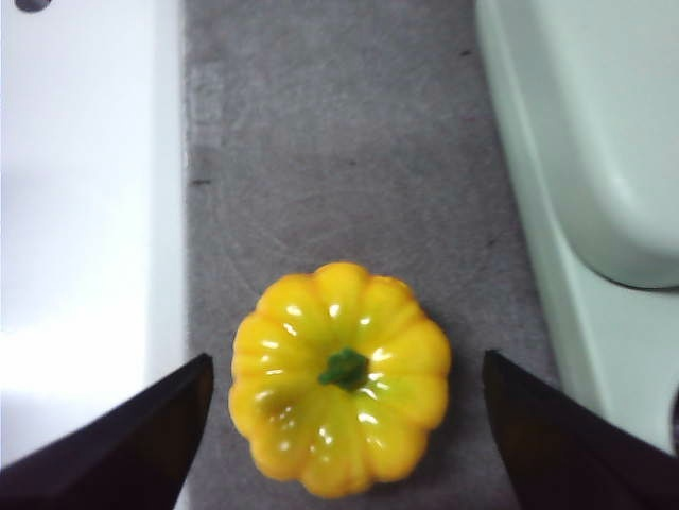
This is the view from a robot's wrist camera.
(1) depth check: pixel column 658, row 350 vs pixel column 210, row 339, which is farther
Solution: pixel column 210, row 339
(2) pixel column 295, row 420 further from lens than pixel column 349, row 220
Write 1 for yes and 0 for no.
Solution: 0
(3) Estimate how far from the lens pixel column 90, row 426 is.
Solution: 8.6 centimeters
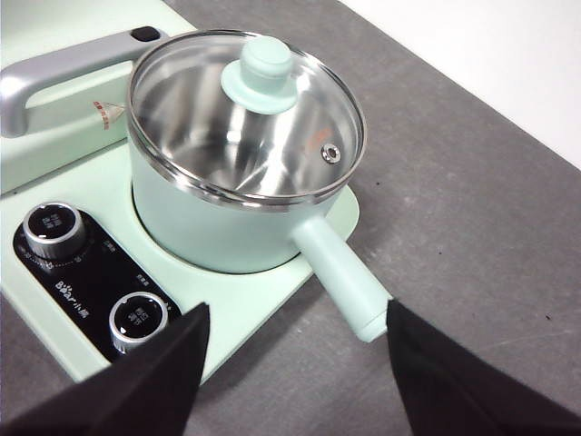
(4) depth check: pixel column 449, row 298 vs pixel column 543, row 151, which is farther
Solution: pixel column 543, row 151
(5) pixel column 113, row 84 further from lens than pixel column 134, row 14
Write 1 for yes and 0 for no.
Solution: 0
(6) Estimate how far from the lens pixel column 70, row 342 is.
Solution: 24.2 centimeters
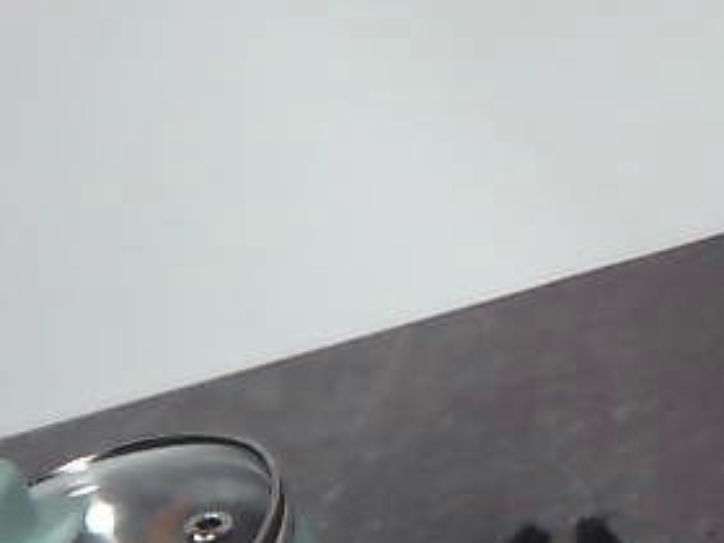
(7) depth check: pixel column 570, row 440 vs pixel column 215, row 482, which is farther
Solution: pixel column 570, row 440
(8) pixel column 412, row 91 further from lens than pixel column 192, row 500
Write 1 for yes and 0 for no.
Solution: 1
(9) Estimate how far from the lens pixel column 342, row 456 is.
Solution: 69.6 centimeters
